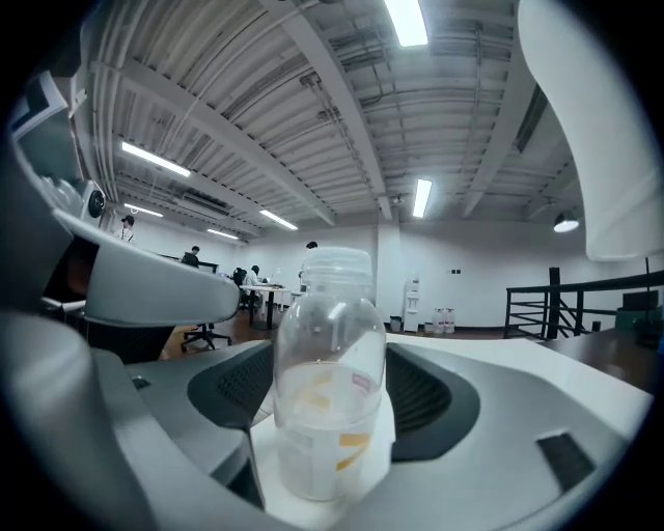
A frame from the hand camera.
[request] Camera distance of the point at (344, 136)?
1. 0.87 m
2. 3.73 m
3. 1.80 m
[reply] 3
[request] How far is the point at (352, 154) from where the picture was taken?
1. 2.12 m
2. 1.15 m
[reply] 1
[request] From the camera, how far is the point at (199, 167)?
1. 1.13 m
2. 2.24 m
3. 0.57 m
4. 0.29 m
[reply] 2
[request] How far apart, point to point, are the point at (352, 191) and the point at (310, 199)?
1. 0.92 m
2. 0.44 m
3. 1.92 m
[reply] 1
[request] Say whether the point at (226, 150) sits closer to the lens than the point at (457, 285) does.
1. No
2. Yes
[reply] 2
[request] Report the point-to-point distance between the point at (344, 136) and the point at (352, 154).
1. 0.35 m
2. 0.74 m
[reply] 1
